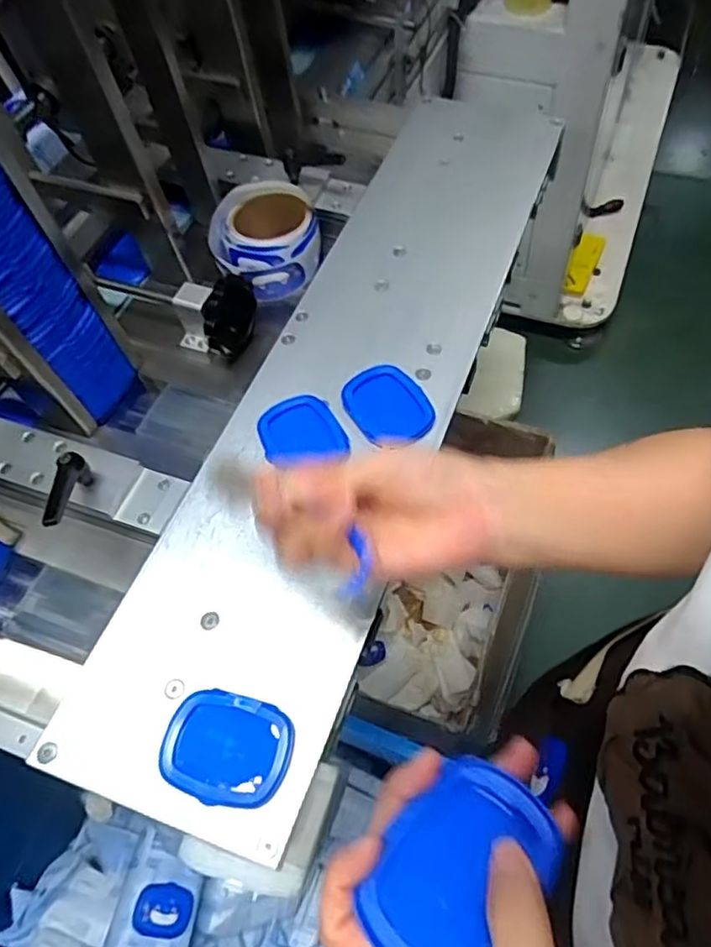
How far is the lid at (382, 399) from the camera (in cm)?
53.4
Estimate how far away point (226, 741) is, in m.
0.40
